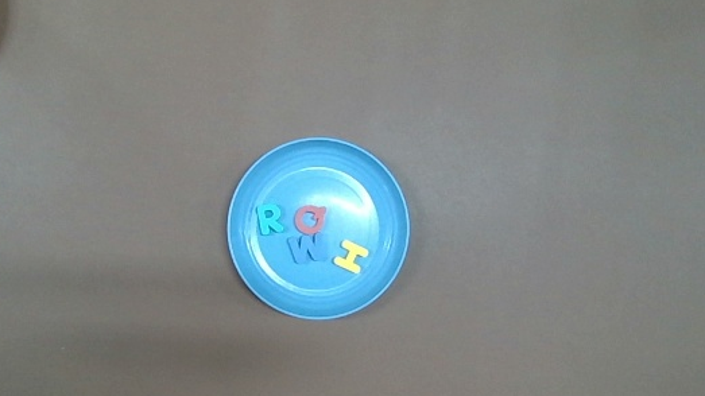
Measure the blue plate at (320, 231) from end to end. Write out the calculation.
True span ≈ 19.6 cm
Opposite edges: (228, 228), (409, 228)
Apparent span = 409 - 228 = 181 px
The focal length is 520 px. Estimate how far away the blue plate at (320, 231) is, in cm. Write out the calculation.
Distance from the camera = focal length * true span / apparent span = 520 * 19.6 / 181 = 56.3 cm
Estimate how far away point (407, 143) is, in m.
0.58
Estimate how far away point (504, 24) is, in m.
0.57
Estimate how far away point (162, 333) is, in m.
0.60
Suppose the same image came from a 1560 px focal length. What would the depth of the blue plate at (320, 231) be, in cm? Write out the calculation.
Distance from the camera = focal length * true span / apparent span = 1560 * 19.6 / 181 = 168.9 cm
